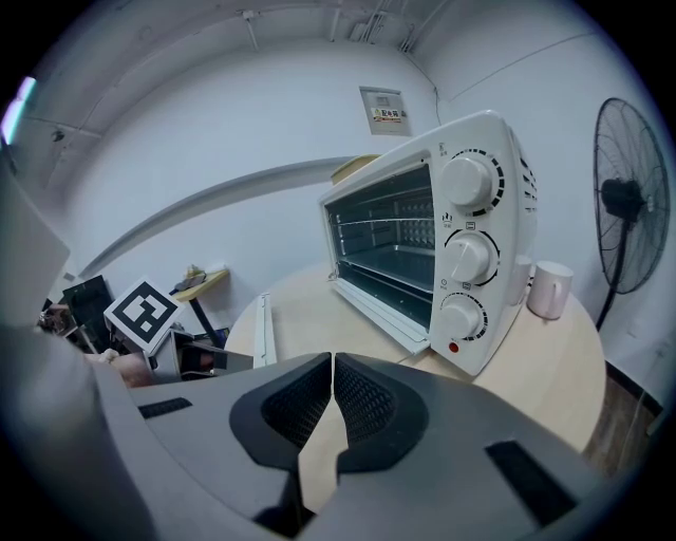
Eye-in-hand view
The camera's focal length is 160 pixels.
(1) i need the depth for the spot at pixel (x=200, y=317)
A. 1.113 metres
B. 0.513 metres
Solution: A
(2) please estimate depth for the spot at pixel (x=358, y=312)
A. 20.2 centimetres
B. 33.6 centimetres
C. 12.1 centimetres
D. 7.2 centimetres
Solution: B
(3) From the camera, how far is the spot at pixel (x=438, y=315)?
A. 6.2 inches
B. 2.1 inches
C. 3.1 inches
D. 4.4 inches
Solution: A
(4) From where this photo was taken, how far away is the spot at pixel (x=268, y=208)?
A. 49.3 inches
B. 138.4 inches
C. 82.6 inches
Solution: A
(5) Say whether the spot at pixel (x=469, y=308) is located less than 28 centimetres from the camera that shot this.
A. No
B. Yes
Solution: B
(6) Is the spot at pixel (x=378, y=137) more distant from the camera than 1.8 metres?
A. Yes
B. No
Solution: B
